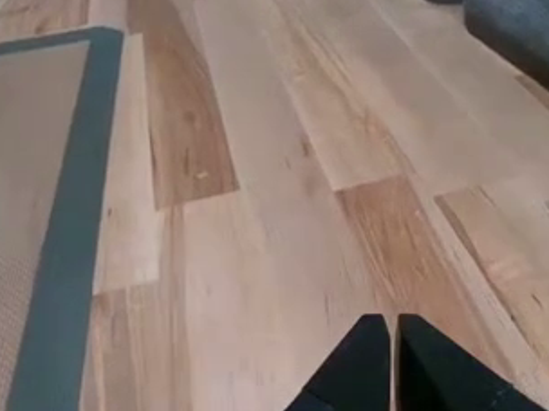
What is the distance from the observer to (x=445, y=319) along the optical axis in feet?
0.726

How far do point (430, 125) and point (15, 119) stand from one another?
26.5 centimetres

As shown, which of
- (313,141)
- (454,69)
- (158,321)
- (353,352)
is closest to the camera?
(353,352)

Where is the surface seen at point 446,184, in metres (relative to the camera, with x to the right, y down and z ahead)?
(0.086, -0.010, 0.284)

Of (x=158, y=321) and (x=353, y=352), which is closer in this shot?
(x=353, y=352)

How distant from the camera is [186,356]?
22.8 cm

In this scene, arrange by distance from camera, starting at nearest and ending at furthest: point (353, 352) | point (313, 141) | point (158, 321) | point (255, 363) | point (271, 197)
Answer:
point (353, 352) < point (255, 363) < point (158, 321) < point (271, 197) < point (313, 141)

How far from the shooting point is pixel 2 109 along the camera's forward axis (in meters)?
0.412

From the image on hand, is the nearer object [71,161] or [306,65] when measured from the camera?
[71,161]

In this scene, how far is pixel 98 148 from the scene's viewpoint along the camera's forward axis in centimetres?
35.7

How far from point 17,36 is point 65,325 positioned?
343mm

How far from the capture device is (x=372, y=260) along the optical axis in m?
0.252

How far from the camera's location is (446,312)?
0.224 m

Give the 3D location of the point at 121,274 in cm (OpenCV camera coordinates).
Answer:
(-6.8, 3.2, 27.0)

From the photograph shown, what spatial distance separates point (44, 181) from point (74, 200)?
3.2 cm

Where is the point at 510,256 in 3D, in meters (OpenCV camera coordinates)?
(0.101, 0.022, 0.241)

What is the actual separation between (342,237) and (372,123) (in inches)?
3.81

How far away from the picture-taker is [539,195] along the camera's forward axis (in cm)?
26.8

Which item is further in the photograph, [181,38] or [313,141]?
[181,38]

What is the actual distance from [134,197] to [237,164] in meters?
0.056

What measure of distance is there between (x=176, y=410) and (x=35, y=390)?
0.191 ft

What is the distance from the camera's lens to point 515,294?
0.738 feet

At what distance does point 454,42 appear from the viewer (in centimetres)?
40.1
